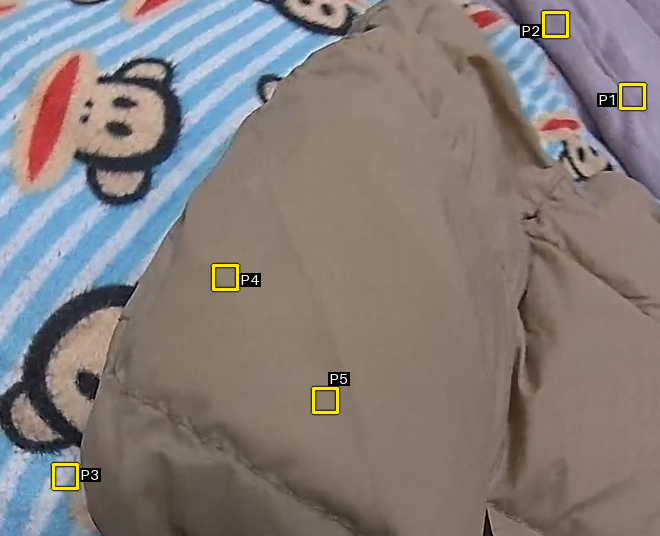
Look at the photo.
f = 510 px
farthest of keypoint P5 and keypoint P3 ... Keypoint P3
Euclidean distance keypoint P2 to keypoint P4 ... 0.489 m
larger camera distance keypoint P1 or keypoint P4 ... Keypoint P1
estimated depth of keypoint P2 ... 0.435 m
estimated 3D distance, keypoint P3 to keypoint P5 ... 0.113 m
